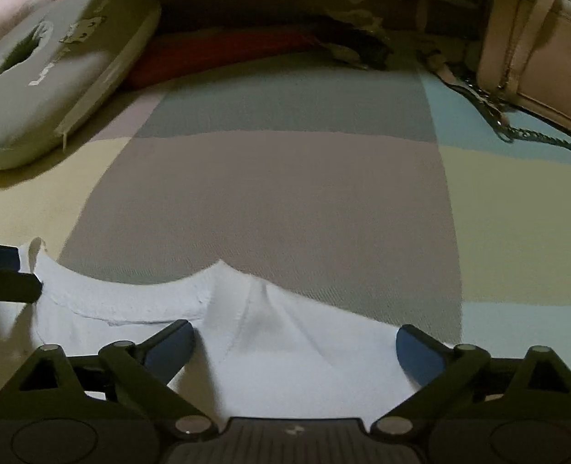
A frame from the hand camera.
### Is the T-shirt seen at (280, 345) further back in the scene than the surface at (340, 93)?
no

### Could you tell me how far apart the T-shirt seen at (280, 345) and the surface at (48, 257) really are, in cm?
16.1 centimeters

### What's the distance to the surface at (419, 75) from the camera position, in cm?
27.9 centimeters

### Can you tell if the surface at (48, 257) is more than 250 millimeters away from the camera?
no

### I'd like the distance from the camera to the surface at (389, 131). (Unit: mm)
228 millimeters

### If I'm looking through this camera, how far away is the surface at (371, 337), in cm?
13.8 centimeters

